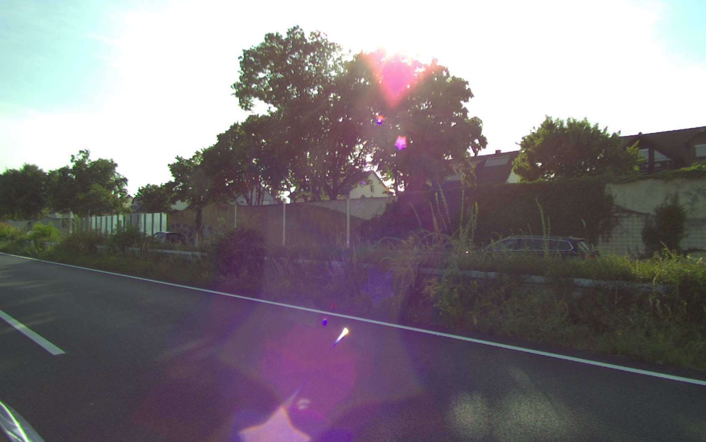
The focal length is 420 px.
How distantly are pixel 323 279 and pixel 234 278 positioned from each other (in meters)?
2.77

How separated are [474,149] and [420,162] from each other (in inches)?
142

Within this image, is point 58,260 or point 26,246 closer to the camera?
point 58,260

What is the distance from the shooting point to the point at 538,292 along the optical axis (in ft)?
20.3

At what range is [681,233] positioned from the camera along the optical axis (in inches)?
583

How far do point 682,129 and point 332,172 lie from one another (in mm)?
29637

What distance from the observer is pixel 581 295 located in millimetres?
5859

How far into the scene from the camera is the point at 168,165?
43.8 m

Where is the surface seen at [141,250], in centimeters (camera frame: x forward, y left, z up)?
(1517, 776, -105)

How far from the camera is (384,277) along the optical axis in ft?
26.3

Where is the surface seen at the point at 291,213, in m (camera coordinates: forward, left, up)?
(28.48, 4.21, 0.50)

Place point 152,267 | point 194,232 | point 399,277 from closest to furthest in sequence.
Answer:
point 399,277
point 152,267
point 194,232

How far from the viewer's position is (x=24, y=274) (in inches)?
549

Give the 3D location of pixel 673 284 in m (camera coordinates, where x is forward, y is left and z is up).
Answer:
(5.19, -3.96, -0.76)

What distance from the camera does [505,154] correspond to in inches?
1764

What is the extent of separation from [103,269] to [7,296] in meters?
6.05

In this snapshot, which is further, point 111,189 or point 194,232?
point 111,189

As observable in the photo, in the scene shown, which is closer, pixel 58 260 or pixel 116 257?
pixel 116 257

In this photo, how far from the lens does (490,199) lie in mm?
19242

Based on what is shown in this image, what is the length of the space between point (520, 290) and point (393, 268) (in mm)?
2401

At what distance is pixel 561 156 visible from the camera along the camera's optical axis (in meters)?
19.8

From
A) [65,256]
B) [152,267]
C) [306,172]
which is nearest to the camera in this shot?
[152,267]

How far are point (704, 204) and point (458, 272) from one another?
42.1 feet
